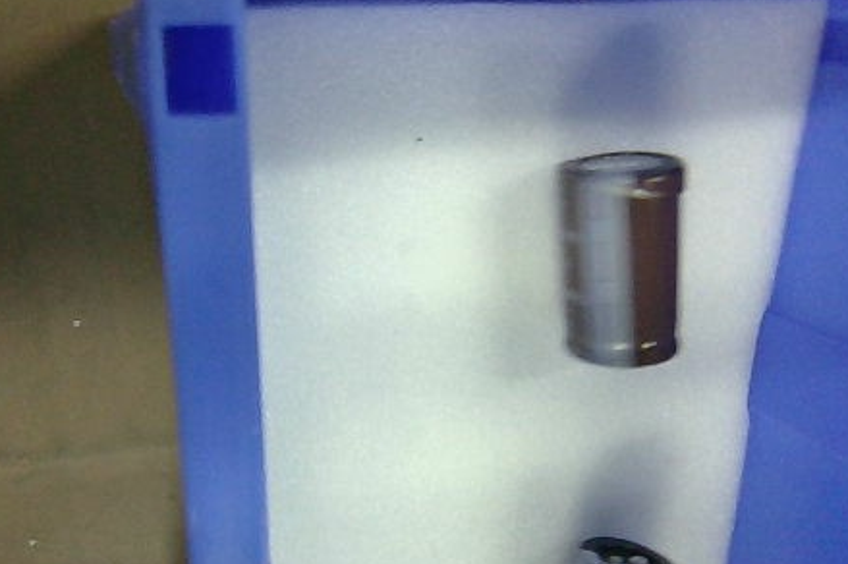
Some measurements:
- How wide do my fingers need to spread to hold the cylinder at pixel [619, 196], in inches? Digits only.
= 1.2
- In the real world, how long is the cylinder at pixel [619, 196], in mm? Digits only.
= 61
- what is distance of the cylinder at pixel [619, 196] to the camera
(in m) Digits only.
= 0.243
